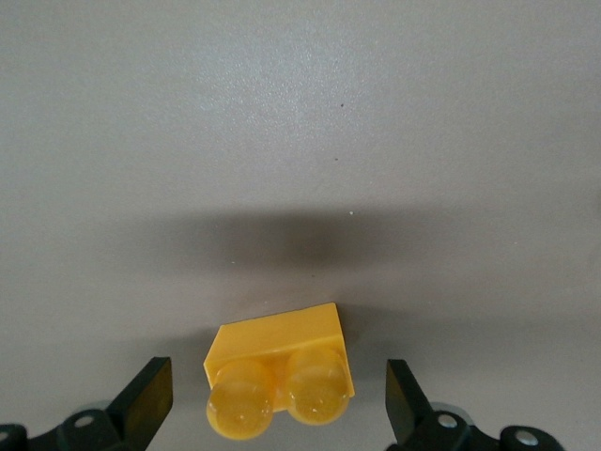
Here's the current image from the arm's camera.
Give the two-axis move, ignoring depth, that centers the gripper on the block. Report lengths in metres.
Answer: 0.000 metres left and 0.005 metres up.
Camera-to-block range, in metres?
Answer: Around 0.157 metres.
